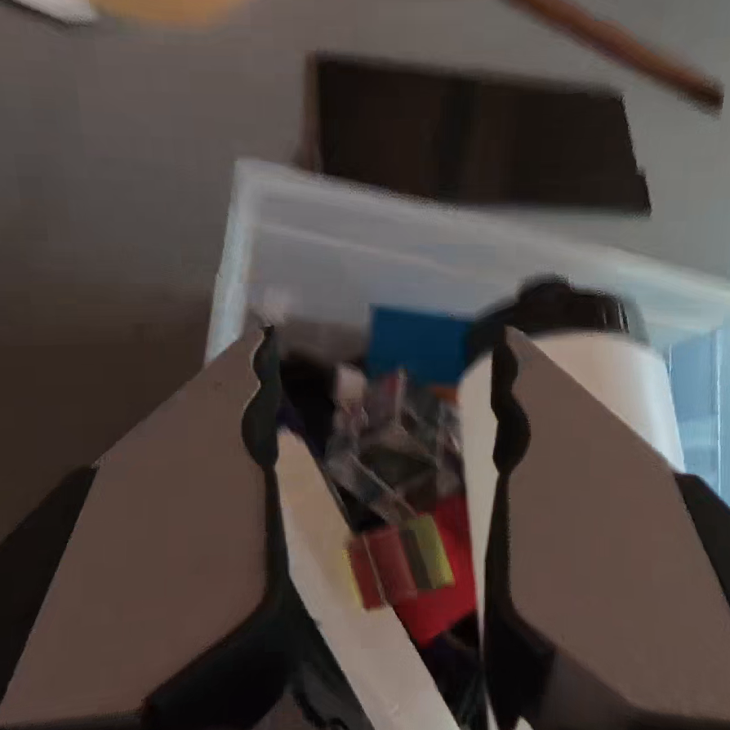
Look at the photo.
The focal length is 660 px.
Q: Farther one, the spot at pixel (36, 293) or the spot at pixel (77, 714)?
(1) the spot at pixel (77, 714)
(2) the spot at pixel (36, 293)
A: (2) the spot at pixel (36, 293)
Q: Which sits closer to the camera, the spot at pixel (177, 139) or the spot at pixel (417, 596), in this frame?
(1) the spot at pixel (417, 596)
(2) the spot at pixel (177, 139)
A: (1) the spot at pixel (417, 596)
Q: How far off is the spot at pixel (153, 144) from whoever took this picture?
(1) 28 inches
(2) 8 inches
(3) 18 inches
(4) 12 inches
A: (4) 12 inches
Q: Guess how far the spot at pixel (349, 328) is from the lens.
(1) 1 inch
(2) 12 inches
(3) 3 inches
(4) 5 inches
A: (2) 12 inches
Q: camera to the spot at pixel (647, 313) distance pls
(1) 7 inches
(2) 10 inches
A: (2) 10 inches
